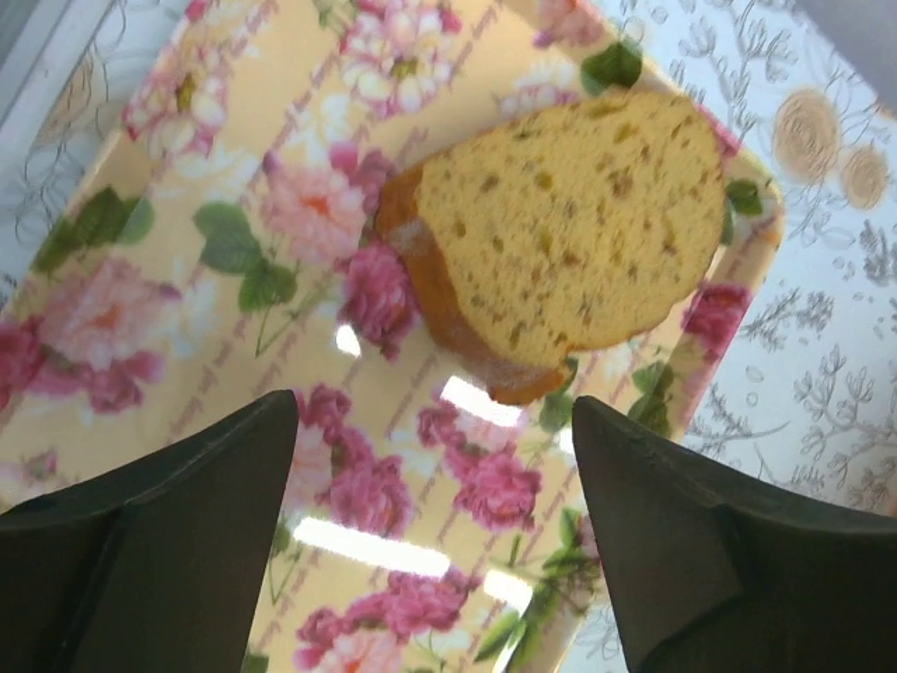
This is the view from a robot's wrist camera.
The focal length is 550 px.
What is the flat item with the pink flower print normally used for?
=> Carrying or serving food
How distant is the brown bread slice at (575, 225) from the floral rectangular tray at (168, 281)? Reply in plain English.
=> Straight line: 125 millimetres.
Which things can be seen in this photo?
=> A slice of bread, a floral tray, a white patterned surface and two dark gripper fingers.
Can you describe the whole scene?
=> A golden-brown slice of bread lies on a cream tray decorated with pink flowers and green leaves. The tray rests on a white surface with a grey plant pattern and some tan round shapes. Two dark gripper fingers reach in from the bottom of the view, and bright light reflects off the glossy tray.
